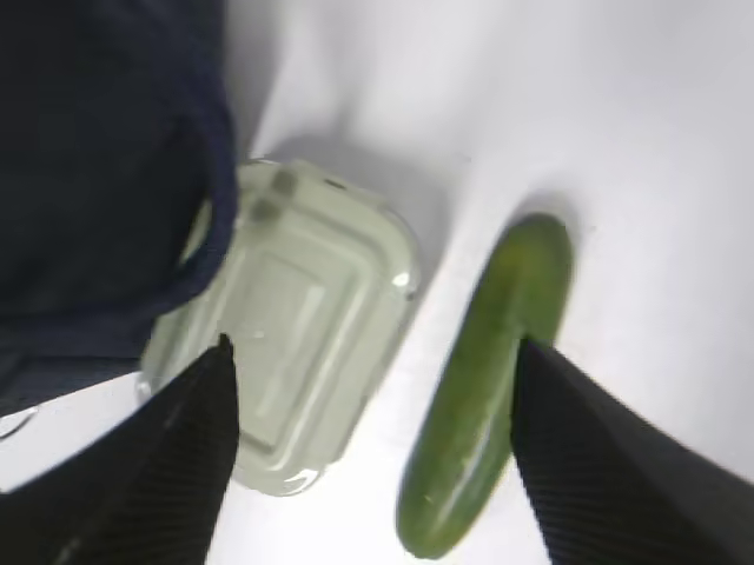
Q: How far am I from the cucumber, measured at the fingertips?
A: About 0.157 m.
